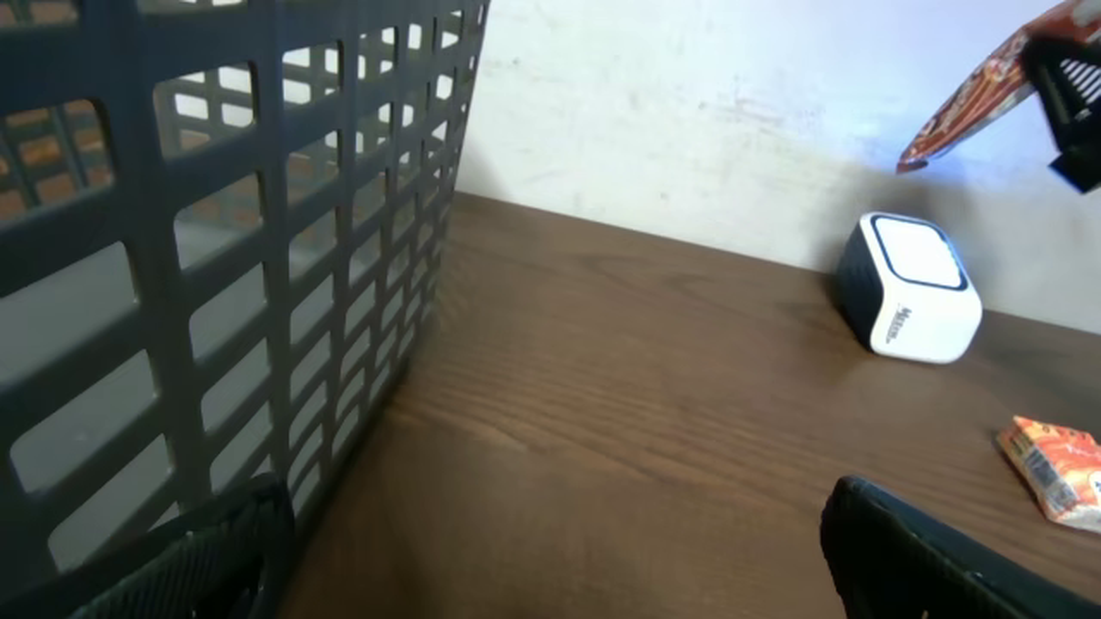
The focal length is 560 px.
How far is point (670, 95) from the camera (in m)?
0.543
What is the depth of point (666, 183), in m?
0.588
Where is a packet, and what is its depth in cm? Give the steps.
Position in the image: (995, 88)
Edges: (981, 65), (1016, 106)
Size in the image = sqrt((1016 - 981)^2 + (106 - 65)^2) = 54 px
Real size: about 3.9 cm
Depth = focal length * real size / size in the image = 560 * 3.9 / 54 = 40.4 cm
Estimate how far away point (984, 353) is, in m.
0.515
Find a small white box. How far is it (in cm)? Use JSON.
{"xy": [912, 306], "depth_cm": 44.8}
